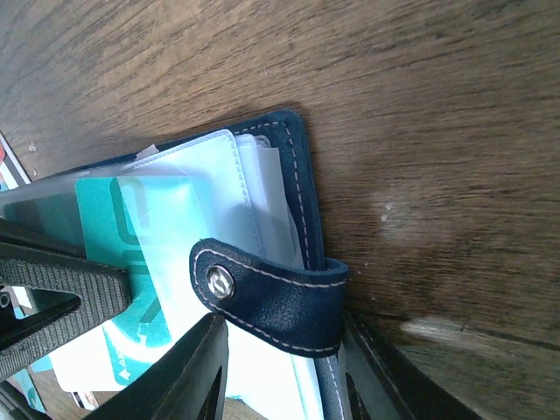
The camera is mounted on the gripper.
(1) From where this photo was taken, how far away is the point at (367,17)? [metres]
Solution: 0.070
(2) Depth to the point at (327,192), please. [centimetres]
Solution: 8.8
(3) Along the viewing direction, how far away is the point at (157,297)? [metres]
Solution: 0.125
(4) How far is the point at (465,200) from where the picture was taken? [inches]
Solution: 2.7
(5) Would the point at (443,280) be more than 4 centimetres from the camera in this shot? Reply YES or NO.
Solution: YES.
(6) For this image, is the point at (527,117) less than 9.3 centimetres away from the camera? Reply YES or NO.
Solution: YES.
